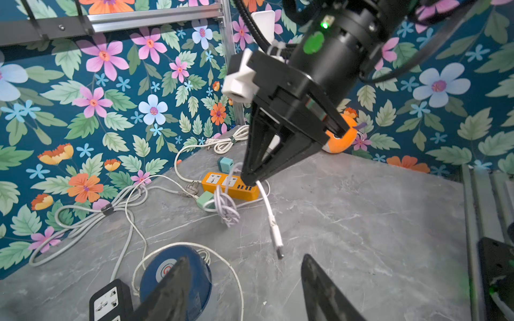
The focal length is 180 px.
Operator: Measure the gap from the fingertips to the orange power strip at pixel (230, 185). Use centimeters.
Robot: ~37.6 cm.
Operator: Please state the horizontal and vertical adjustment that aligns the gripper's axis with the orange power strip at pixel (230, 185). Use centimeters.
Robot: Left: 4.6 cm / down: 17.5 cm.
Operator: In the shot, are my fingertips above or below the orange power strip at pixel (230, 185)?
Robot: Below.
